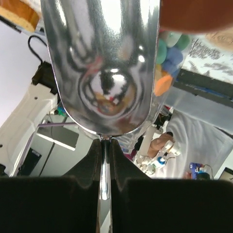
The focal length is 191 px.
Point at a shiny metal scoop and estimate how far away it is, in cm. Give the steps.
Pixel: (104, 58)
Edge pixels: (53, 67), (154, 67)
Apparent size = 154 − 53 = 101 px
Actual size ≈ 5.6 cm
Distance = focal length × actual size ÷ apparent size = 191 × 5.6 ÷ 101 = 10.6 cm
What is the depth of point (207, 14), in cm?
8.7
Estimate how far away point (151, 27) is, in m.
0.089
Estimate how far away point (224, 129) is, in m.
0.706
